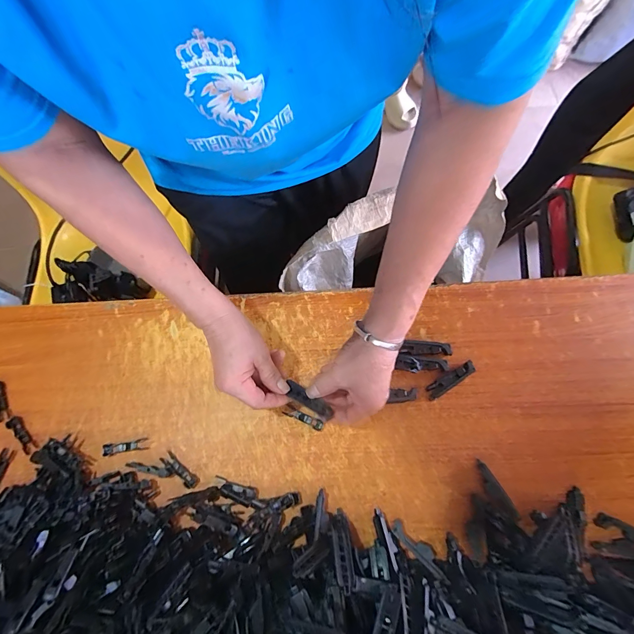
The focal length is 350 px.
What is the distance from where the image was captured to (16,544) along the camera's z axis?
36.3cm

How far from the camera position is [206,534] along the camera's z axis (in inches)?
15.81

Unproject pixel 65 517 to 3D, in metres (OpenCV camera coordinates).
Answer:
(-0.280, 0.223, 0.385)

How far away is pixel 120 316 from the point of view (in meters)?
0.503

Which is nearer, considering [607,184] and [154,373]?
[154,373]

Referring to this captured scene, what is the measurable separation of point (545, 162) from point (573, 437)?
2.869ft

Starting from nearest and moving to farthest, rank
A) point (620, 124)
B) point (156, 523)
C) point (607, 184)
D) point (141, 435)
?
1. point (156, 523)
2. point (141, 435)
3. point (620, 124)
4. point (607, 184)

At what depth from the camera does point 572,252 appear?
29.13 inches

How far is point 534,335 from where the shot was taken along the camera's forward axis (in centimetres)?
47.9

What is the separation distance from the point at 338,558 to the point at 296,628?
69mm

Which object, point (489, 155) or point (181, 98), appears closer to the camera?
point (181, 98)

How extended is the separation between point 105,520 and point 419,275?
432mm

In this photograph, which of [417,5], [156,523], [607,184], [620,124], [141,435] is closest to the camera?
[417,5]

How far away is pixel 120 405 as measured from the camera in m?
0.461

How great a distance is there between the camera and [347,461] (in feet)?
1.435

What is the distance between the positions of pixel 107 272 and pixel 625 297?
865 millimetres

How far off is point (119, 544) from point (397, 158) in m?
1.395

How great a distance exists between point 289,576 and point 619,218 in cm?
89.7

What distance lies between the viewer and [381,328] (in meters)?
0.333

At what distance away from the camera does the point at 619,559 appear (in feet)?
1.277

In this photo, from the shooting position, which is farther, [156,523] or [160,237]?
[156,523]

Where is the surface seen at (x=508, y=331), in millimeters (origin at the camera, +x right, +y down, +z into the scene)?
(268, 20, 484)

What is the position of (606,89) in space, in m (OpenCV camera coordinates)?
(0.657, -0.517, 0.786)
